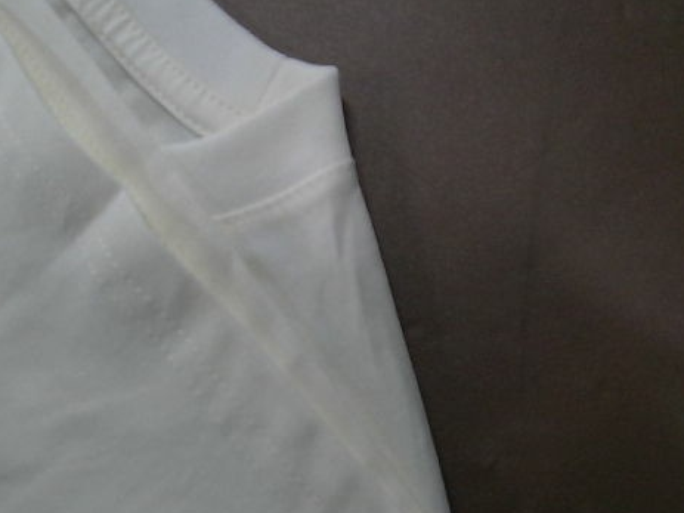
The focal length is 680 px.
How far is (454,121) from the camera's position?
0.167m

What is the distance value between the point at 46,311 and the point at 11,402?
2.5 cm

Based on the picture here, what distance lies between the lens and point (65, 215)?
0.172m

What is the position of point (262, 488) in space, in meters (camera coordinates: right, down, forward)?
(-0.019, 0.054, 0.156)

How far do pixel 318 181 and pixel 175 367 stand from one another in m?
0.057

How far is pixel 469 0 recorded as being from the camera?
0.559 ft

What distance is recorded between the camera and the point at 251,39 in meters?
0.175

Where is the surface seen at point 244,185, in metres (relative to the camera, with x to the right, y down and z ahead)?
(-0.024, -0.017, 0.168)

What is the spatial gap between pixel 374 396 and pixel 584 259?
57 millimetres

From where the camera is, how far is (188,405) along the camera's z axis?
162 millimetres

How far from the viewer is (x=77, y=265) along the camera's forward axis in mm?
170

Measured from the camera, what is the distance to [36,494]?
6.43 inches

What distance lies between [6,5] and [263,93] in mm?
75

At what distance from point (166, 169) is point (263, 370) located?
0.056 m

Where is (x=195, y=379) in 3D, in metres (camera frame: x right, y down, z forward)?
(-0.035, 0.030, 0.162)

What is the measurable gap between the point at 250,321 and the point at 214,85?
6.1 cm

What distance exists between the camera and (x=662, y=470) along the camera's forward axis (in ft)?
0.501

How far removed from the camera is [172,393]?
163mm
